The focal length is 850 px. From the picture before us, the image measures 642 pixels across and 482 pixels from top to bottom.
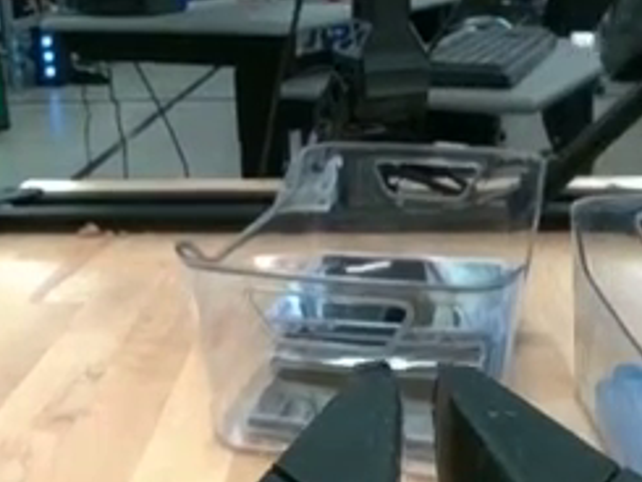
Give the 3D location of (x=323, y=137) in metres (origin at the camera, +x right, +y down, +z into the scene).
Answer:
(0.002, -0.090, 0.739)

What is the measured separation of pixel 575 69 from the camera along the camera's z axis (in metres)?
1.11

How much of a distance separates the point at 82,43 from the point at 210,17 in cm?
19.1

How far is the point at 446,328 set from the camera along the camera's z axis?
41.0cm

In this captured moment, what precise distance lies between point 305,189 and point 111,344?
0.17m

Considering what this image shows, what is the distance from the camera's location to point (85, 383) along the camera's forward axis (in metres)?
0.52

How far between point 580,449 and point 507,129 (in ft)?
3.13

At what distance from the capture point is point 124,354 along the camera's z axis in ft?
1.81

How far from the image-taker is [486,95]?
100.5 cm

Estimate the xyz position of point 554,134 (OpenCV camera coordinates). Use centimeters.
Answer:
(26.9, -12.3, 97.6)

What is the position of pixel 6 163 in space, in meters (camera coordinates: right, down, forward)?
(-1.416, -0.349, 3.830)

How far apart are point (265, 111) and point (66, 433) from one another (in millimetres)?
730

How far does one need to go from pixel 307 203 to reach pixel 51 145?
3.82m

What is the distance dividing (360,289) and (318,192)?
159 millimetres

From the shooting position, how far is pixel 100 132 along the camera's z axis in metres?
4.14

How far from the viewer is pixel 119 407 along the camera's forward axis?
0.49m

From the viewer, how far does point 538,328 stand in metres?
0.56

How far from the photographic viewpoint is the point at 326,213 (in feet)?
1.80
